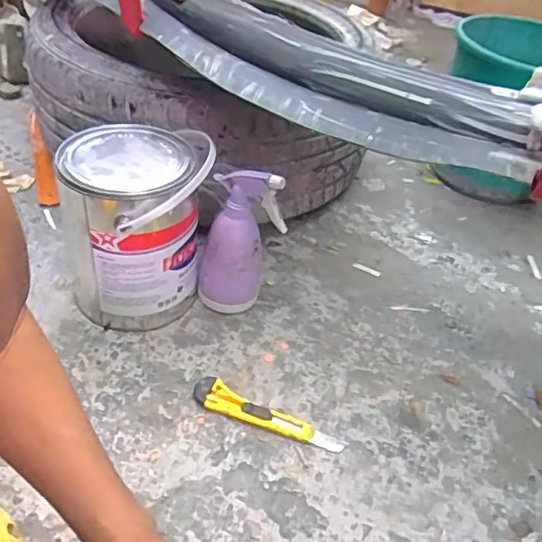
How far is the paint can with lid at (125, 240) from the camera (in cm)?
71.9
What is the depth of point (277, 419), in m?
0.648
